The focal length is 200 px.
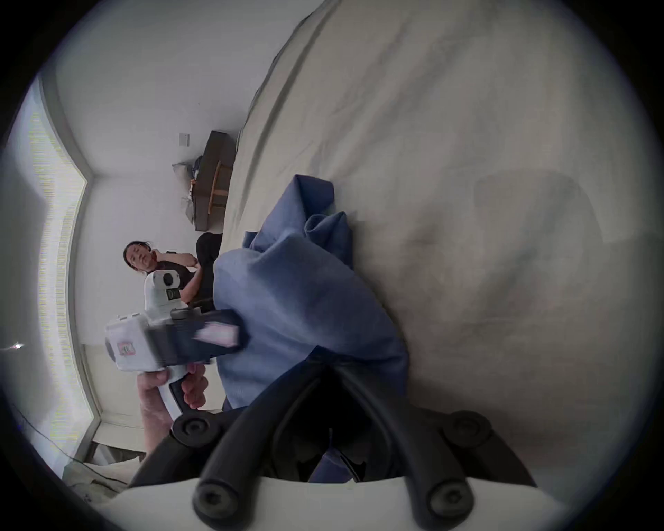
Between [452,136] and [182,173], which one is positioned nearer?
[452,136]

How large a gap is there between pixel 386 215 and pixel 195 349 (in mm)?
180

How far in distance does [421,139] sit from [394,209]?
0.116 feet

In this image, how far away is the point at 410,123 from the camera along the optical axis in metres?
0.073

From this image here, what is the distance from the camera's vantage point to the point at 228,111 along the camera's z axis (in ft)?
3.263

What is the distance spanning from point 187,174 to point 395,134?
203.6 centimetres

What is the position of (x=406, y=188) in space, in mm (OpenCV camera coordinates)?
(32, -34, 77)

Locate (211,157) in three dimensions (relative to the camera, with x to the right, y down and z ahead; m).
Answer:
(-0.908, -0.818, 1.159)

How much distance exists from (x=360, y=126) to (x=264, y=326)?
14.1cm

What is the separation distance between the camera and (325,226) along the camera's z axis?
0.351ft

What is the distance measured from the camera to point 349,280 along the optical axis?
0.302 feet

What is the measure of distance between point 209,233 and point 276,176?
40.90 inches

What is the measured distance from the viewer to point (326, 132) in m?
0.132

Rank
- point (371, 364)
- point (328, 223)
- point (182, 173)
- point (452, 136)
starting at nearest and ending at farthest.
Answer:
point (452, 136) → point (371, 364) → point (328, 223) → point (182, 173)

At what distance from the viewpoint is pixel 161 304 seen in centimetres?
15.9

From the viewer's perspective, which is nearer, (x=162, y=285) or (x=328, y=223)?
(x=328, y=223)

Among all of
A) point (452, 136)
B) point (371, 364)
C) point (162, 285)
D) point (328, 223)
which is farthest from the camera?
point (162, 285)

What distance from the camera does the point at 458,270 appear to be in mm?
62

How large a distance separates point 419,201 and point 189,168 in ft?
6.888

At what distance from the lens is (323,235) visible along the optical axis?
0.356 ft

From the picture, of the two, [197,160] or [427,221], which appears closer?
[427,221]

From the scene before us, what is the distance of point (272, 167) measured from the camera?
23.7 cm

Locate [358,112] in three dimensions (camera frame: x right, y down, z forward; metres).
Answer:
(0.017, -0.100, 0.103)
